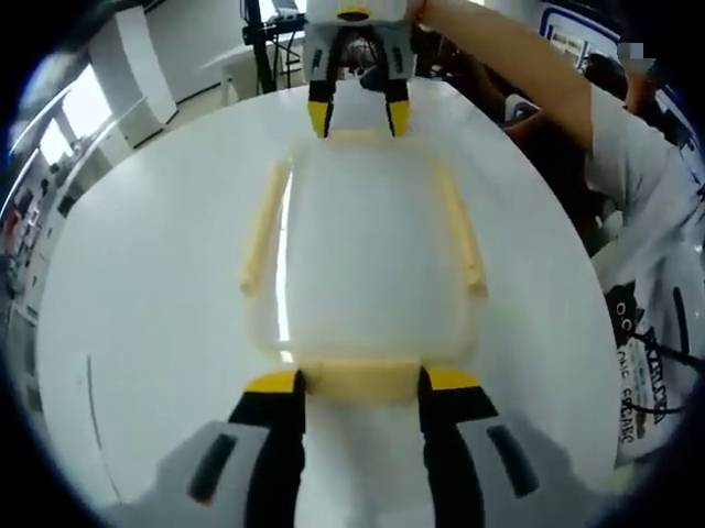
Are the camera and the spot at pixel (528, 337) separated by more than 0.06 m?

Yes

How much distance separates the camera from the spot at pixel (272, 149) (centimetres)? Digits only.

21.9

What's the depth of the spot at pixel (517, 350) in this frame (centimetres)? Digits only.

11.7

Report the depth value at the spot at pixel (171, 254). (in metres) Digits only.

0.161

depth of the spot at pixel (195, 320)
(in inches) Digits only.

5.2

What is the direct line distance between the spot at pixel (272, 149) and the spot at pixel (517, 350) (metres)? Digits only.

0.284

